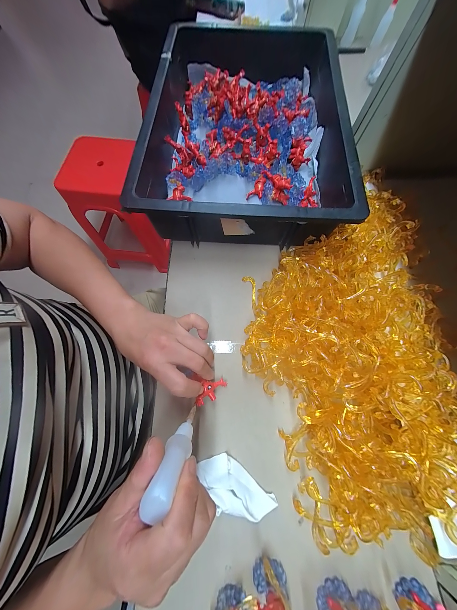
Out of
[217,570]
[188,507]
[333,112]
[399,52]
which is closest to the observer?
[188,507]

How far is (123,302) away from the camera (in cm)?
25.0

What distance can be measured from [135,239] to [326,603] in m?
1.58

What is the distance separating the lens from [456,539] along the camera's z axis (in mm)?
195

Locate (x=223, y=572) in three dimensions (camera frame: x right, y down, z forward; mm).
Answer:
(-6, 289, 208)

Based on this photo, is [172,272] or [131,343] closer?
[131,343]

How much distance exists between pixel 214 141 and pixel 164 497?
0.52 m

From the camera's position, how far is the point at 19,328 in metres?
0.16

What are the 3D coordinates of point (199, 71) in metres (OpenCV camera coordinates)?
(-0.068, -0.535, 0.442)

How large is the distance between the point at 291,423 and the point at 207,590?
18.8 centimetres

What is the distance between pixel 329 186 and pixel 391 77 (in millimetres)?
127

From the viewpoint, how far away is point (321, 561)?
0.21 metres

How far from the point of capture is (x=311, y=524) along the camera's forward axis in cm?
22.1

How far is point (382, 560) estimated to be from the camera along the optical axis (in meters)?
0.22

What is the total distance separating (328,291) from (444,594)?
33.6 cm

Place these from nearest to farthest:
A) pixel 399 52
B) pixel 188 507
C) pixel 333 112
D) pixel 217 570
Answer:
1. pixel 188 507
2. pixel 217 570
3. pixel 399 52
4. pixel 333 112

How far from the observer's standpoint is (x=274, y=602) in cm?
18.1

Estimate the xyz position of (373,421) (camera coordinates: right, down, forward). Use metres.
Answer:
(0.175, 0.140, 0.232)

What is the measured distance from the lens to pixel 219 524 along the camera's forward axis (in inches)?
8.67

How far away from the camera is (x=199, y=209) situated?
0.777 feet

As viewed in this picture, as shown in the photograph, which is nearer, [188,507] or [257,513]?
[188,507]

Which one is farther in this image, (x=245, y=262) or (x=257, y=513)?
(x=245, y=262)
